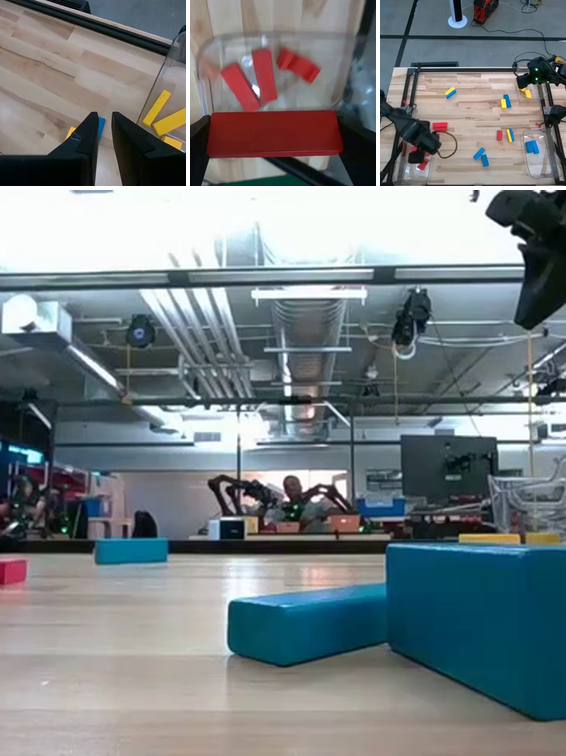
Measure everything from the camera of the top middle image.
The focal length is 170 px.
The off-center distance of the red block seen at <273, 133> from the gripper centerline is 0.2 centimeters left.
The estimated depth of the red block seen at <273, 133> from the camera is 9.5 centimeters.
